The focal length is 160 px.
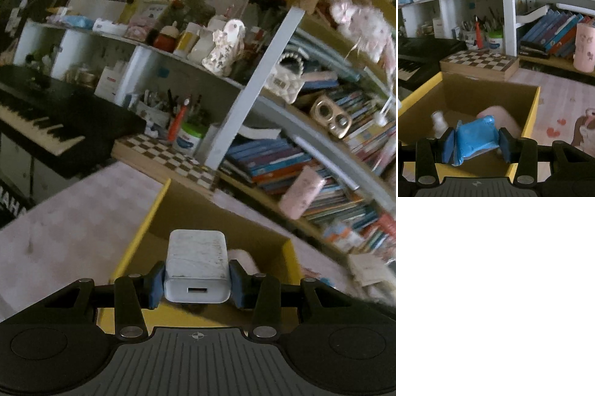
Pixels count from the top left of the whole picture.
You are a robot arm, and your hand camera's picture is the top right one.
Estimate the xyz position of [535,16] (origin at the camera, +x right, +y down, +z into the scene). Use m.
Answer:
(0.153, -0.302, 0.564)

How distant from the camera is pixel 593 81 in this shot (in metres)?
0.577

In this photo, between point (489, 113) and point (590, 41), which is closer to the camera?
point (489, 113)

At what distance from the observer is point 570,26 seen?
553mm

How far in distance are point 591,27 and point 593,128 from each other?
12.54 inches

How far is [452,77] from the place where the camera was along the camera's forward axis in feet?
1.256

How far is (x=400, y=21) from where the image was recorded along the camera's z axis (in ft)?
3.814

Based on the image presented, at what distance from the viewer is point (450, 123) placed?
0.405 m

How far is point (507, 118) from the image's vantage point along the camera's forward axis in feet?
1.067

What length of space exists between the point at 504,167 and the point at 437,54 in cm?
58.4

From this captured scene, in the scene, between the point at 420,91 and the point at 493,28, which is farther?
the point at 493,28

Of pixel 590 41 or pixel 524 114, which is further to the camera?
pixel 590 41

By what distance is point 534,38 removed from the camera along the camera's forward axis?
25.76 inches

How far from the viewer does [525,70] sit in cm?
63.9

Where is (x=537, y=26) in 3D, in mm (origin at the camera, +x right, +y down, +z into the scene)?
(173, -287, 625)

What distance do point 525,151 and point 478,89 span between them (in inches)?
11.70

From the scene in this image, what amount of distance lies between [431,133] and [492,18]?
0.716 metres
